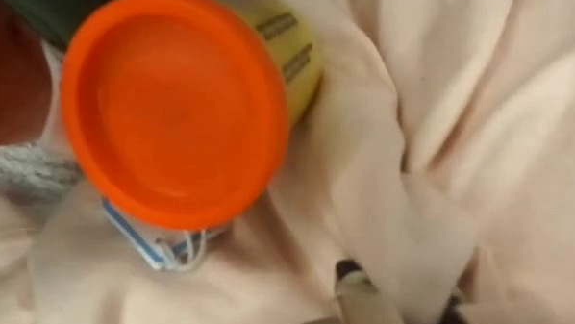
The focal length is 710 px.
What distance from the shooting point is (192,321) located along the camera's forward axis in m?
0.17

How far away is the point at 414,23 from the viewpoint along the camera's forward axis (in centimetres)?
18.1

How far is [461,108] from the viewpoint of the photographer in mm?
169

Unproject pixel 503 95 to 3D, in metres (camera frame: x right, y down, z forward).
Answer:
(0.050, -0.015, 0.169)

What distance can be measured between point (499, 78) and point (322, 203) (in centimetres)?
5.3

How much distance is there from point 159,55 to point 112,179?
0.03 metres

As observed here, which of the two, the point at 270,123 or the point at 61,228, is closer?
the point at 270,123

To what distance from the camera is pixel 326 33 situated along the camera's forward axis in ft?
0.59

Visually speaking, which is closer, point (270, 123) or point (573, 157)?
point (270, 123)

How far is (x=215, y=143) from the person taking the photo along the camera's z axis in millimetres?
141

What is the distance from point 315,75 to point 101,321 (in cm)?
7.9

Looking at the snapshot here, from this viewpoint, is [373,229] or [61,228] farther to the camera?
[61,228]

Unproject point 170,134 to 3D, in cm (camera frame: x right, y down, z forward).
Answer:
(-2.4, -0.6, 14.4)

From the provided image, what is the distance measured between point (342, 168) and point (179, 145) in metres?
0.04

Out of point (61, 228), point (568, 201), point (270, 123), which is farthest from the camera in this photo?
point (61, 228)

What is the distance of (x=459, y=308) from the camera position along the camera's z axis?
14.0cm

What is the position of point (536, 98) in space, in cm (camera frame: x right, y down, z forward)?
(5.7, -1.4, 16.6)

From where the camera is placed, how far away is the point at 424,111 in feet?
0.56

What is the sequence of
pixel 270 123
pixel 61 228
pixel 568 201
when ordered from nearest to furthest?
pixel 270 123, pixel 568 201, pixel 61 228

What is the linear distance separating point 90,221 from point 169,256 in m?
0.03

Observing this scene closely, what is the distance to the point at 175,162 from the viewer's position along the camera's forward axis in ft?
0.48

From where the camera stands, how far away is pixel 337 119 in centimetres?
16.5

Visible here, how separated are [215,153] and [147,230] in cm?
4.2
